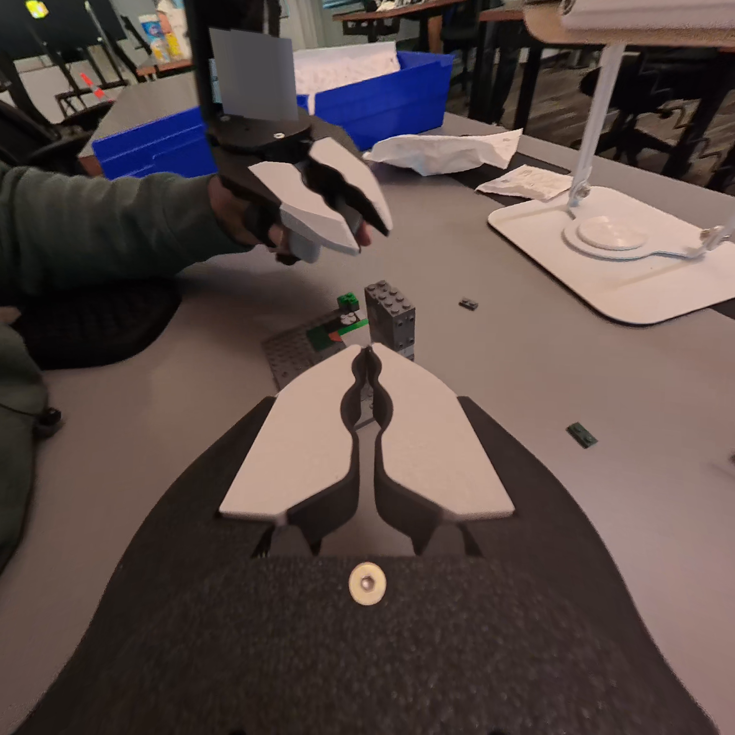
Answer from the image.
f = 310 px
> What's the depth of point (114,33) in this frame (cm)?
389.9
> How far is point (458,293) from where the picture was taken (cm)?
30.4
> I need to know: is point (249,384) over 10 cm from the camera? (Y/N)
Y
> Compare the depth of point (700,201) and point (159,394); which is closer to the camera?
point (159,394)
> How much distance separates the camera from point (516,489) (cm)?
6.8
